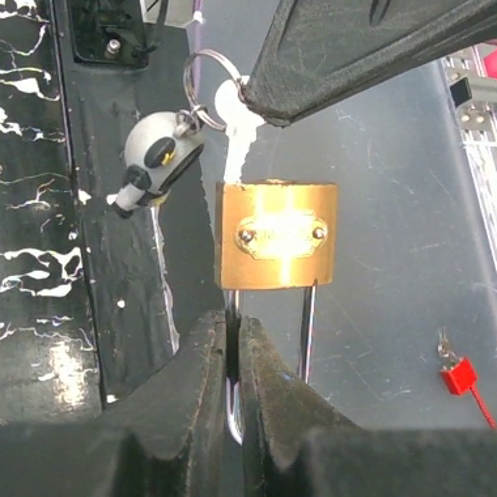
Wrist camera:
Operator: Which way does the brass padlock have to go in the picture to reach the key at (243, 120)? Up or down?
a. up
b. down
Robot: a.
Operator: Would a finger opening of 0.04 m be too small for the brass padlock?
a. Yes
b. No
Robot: b.
